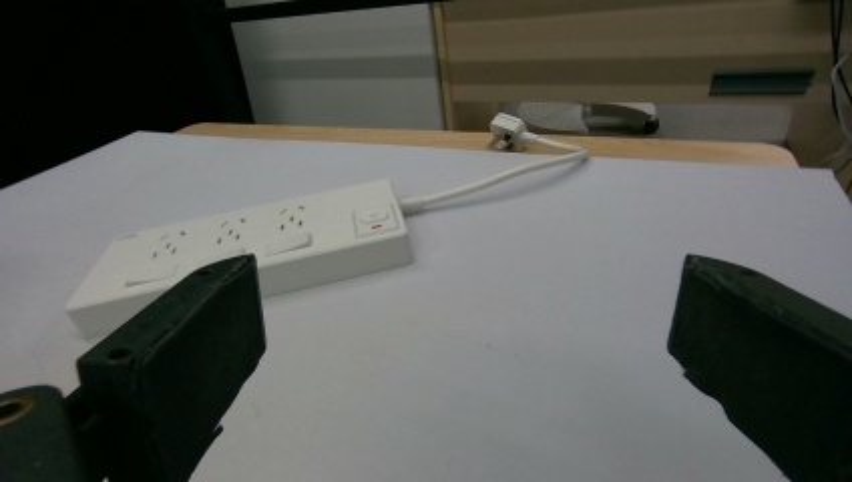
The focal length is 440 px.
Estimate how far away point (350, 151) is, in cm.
47.1
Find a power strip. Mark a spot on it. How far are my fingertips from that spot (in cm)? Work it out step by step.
Where the fingertips would meet: at (459, 266), depth ≈ 11.2 cm
Power strip: at (324, 237), depth ≈ 28.5 cm
Forward = object depth - fingertip depth = 28.5 - 11.2 = 17.3 cm
Right of the fingertips ≈ -7.4 cm
Down from the fingertips ≈ -0.8 cm
Total distance = sqrt(forward^2 + right^2 + down^2) = sqrt(17.3^2 + (-7.4)^2 + (-0.8)^2) = 18.8 cm
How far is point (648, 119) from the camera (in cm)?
181.8
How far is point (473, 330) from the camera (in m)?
0.234
